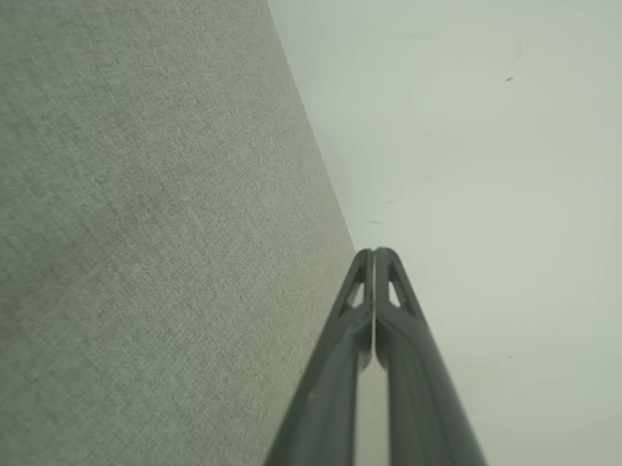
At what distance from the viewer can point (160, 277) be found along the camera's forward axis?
0.603ft

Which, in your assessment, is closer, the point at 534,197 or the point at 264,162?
the point at 264,162

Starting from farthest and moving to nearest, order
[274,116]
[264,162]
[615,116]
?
[615,116]
[274,116]
[264,162]

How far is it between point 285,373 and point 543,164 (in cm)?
44.1

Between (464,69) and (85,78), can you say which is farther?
(464,69)

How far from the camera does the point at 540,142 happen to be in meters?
0.456

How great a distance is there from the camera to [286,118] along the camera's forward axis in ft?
1.237

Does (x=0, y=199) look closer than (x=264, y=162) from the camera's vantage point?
Yes

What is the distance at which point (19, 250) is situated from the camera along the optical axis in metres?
0.135

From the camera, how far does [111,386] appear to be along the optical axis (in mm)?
153

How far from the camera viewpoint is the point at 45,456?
0.130m

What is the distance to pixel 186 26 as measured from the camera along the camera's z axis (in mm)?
243

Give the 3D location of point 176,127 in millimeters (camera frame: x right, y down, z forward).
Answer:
(-73, -58, 215)

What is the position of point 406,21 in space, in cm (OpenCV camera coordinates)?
(12.4, -27.6, 46.7)

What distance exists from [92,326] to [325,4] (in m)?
0.486

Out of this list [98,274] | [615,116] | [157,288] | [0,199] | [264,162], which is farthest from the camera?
[615,116]

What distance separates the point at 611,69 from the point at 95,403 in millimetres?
590

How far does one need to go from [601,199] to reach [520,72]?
0.703ft

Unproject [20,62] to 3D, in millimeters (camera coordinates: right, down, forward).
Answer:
(-104, -62, 146)

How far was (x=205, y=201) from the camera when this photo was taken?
0.226m

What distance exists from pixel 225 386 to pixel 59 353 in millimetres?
91

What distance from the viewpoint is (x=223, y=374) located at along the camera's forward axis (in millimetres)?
209

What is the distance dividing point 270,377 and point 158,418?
0.093 meters
